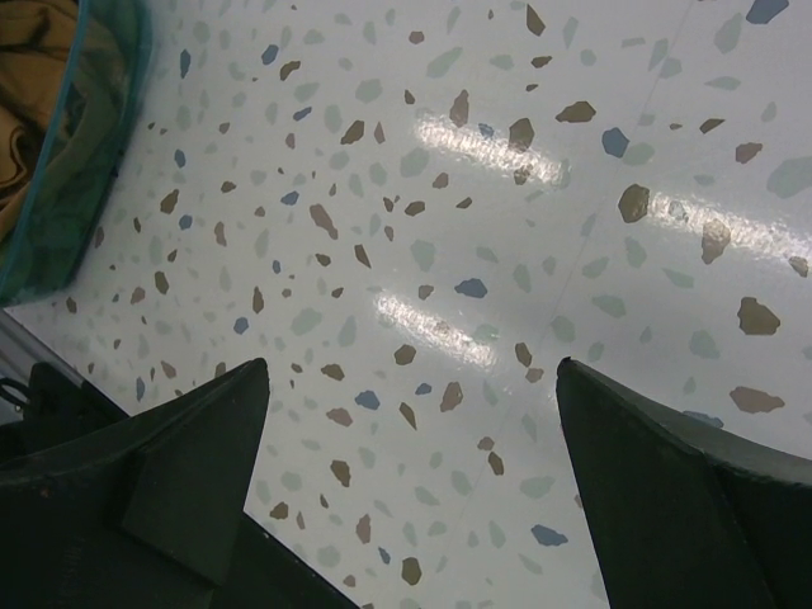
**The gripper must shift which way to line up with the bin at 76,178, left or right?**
left

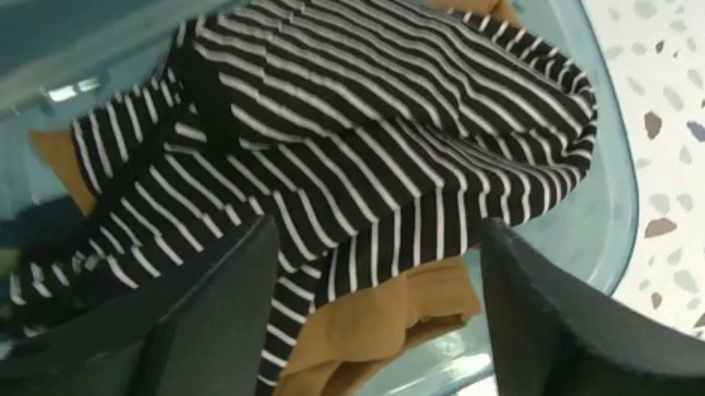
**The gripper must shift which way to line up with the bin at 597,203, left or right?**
right

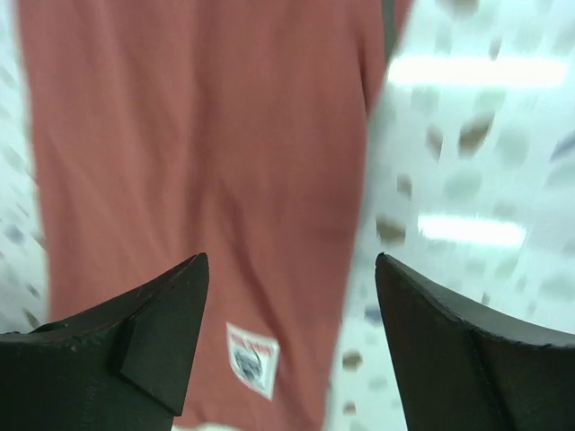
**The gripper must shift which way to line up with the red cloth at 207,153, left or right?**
left

